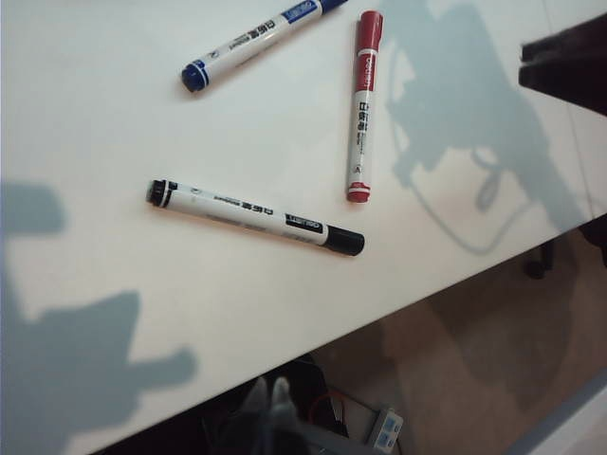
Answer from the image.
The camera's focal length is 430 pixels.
[request] In this photo, which way must the blue-capped marker at (243, 47) travel vertically to reach the black marker at (169, 194): up or down?
A: down
B: up
[reply] A: down
[request] Tell me which way the black marker at (169, 194) should move sideways to be centred in the frame.
A: right
B: left
[reply] A: right
[request] in the photo, which way should the gripper shift sideways to get out of the way of the blue-capped marker at (243, 47)?
A: left
B: right
[reply] B: right
[request] Horizontally speaking, would a leftward step take the gripper away from the red-capped marker at (372, 21)?
A: No
B: Yes
[reply] B: Yes
[request] Say whether the red-capped marker at (372, 21) appears up or down from the black marker at (169, 194) in the image.
A: up
B: down
[reply] A: up
